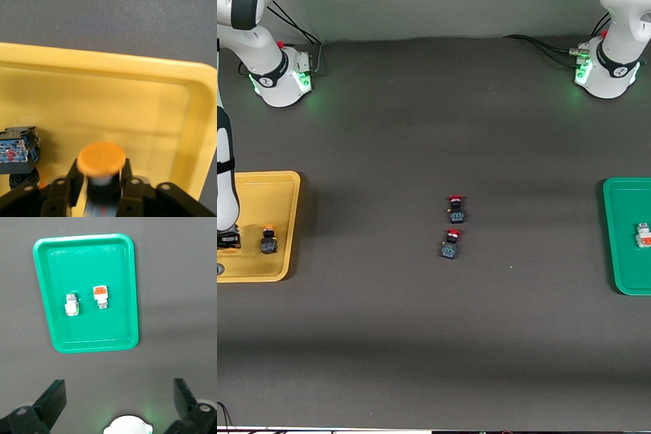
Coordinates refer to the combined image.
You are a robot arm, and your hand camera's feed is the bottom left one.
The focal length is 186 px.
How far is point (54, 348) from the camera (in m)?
0.60
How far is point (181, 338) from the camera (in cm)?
59.9
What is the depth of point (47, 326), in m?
0.57
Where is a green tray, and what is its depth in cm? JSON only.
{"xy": [92, 334], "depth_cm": 58.6}
